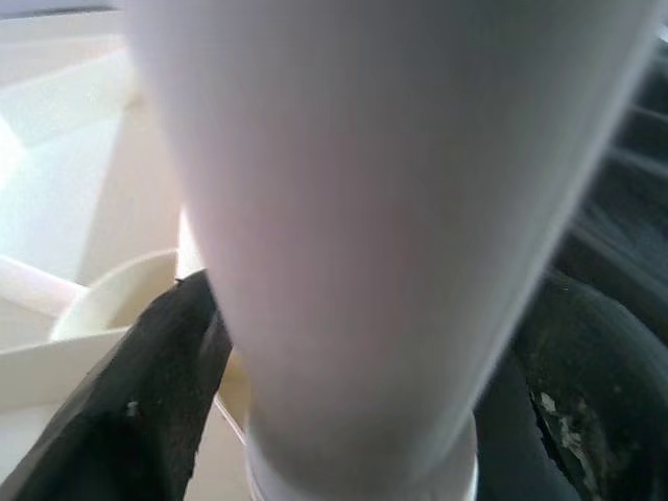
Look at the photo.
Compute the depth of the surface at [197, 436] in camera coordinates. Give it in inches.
2.8

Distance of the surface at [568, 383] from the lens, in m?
0.071

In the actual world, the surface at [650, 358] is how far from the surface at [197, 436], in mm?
72

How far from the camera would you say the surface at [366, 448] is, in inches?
2.5

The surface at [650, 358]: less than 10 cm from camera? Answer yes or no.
yes

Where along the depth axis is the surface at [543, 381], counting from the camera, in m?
0.075

